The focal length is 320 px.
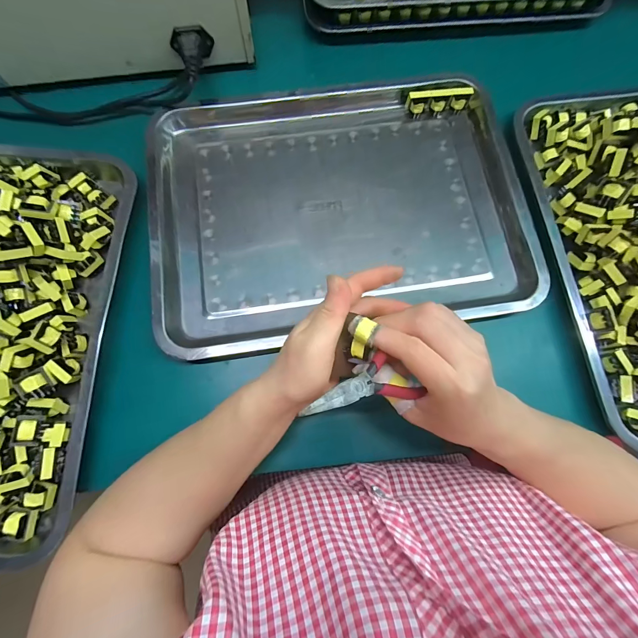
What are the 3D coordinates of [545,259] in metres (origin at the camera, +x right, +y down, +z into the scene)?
(0.230, -0.060, 0.327)

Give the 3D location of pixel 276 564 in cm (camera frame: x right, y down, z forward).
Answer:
(-2.5, 14.8, 19.3)

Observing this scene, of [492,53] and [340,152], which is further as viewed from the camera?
[492,53]

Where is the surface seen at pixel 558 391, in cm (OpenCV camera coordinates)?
(24.8, 7.5, 33.2)

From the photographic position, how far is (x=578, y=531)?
0.200 metres

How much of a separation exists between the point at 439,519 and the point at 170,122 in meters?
0.454

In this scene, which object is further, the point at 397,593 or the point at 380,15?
the point at 380,15

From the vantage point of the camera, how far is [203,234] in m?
0.344

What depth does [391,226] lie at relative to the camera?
0.359 metres

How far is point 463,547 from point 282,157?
392 millimetres

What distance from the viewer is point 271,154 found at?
1.218ft

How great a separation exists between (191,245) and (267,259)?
8.3cm

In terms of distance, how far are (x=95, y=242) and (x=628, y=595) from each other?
46.7 centimetres

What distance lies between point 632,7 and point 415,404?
0.701m

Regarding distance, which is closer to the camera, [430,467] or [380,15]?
[430,467]

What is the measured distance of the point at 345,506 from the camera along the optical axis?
0.229 metres

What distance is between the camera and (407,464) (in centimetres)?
28.1

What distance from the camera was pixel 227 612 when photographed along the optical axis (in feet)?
0.507

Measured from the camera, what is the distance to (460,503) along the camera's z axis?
234 mm

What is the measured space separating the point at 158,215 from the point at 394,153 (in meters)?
0.273

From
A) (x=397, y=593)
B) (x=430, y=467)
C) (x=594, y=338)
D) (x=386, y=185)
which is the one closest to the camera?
(x=397, y=593)

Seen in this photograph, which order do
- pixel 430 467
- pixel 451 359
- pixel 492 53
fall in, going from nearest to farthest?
pixel 451 359
pixel 430 467
pixel 492 53

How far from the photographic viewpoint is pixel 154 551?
0.727ft
